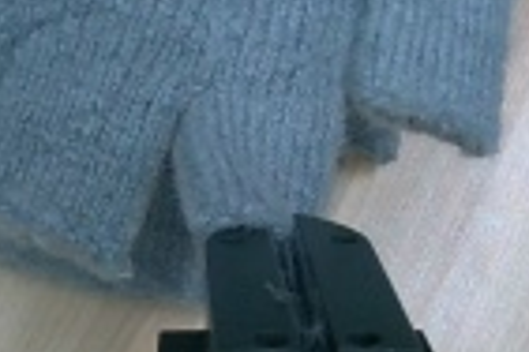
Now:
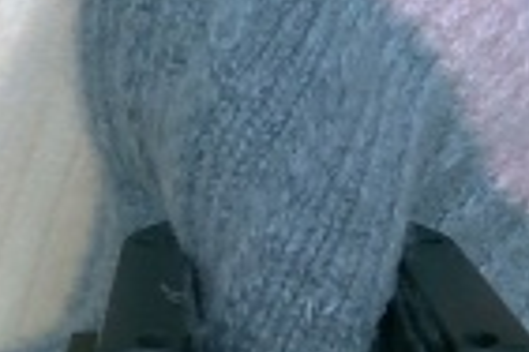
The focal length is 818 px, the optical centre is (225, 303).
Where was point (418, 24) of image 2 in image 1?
out of view
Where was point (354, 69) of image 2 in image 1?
out of view
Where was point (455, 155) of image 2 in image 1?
out of view
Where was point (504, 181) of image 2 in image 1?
out of view
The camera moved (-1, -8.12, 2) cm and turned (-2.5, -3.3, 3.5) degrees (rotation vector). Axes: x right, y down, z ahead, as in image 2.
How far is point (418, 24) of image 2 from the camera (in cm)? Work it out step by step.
Match in image 1: out of view, so can't triangulate
Depth ≈ 9.1 cm
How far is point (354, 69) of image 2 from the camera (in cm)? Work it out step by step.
Match in image 1: out of view, so can't triangulate
Depth ≈ 8.8 cm
